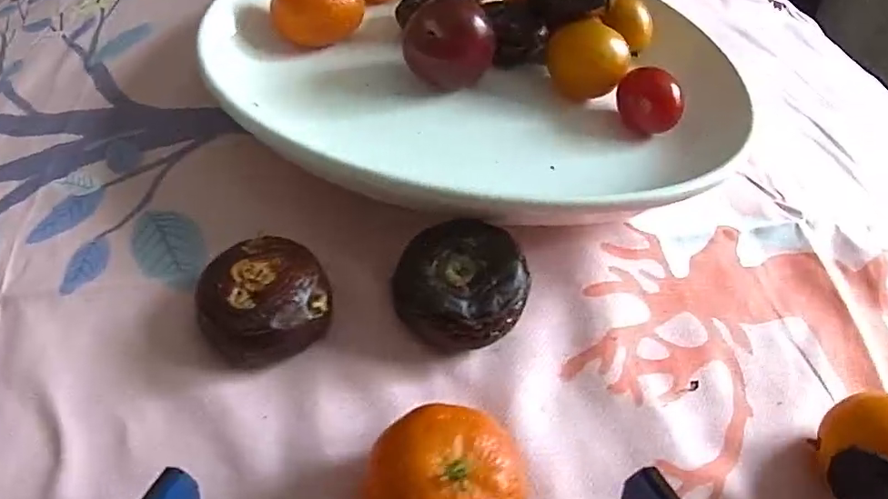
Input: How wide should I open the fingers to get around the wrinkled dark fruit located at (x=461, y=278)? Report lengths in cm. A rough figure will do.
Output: 4 cm
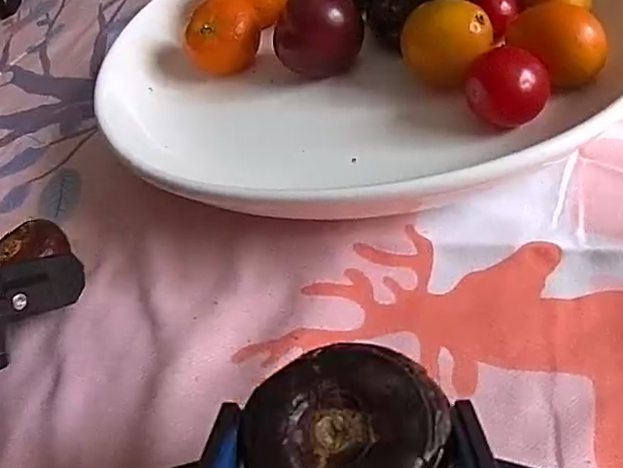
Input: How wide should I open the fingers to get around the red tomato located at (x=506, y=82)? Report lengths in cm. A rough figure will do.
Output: 3 cm
